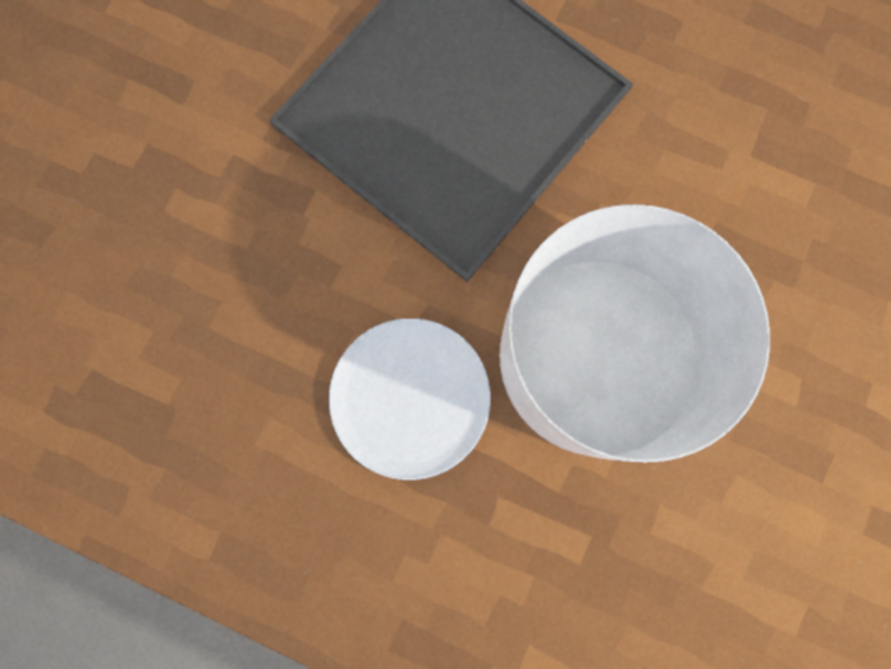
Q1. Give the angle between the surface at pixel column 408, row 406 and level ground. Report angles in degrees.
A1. 0 degrees

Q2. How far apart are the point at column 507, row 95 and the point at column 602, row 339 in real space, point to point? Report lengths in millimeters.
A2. 304 millimeters

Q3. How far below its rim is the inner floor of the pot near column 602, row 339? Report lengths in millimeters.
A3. 161 millimeters

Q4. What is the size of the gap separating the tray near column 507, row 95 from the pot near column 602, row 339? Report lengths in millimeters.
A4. 55 millimeters

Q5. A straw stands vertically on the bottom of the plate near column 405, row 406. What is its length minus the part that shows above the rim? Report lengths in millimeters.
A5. 9 millimeters

